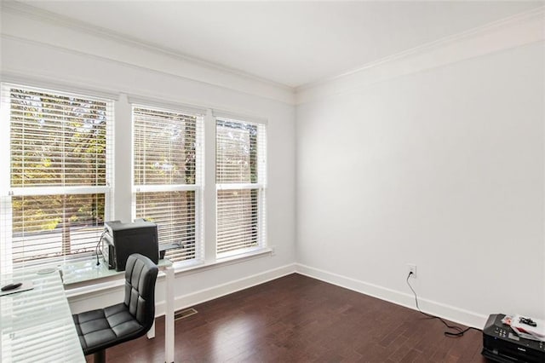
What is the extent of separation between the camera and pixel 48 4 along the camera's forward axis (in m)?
2.19

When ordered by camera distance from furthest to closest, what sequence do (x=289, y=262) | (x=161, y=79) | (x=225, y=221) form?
(x=289, y=262), (x=225, y=221), (x=161, y=79)

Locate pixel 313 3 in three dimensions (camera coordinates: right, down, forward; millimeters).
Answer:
(307, -1318, 2170)

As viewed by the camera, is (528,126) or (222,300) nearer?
(528,126)

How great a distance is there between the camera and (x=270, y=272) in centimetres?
397

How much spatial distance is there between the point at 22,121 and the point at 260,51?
213cm

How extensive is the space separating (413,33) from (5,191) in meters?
3.58

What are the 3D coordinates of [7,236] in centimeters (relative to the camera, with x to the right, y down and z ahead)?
(-199, 41, 219)

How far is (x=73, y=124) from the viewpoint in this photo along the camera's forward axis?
2479 millimetres

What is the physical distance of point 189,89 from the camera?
10.4 feet

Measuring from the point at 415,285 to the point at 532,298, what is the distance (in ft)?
3.05

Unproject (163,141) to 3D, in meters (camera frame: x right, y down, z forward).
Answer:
(-1.12, -0.42, 3.02)

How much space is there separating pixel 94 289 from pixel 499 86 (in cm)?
393

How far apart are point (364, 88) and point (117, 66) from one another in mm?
2645

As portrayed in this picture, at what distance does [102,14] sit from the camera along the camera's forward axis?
231cm

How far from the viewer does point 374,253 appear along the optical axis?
11.2 ft

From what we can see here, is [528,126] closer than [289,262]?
Yes

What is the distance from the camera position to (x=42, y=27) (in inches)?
91.0

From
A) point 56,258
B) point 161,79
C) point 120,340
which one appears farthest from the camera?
point 161,79

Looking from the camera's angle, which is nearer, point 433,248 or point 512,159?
point 512,159

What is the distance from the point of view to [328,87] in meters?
3.85

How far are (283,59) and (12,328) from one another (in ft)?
9.91

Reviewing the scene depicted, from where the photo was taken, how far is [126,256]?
82.0 inches
